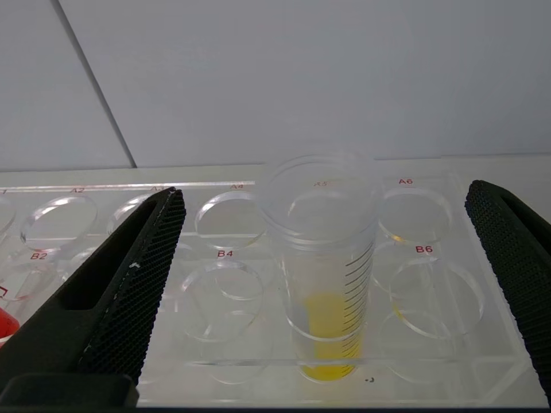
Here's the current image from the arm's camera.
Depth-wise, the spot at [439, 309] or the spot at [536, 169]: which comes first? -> The spot at [439, 309] is closest.
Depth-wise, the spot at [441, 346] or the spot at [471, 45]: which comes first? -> The spot at [441, 346] is closest.
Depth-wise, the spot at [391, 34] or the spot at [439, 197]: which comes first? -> The spot at [391, 34] is closest.
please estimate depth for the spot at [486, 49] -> Roughly 215 millimeters.
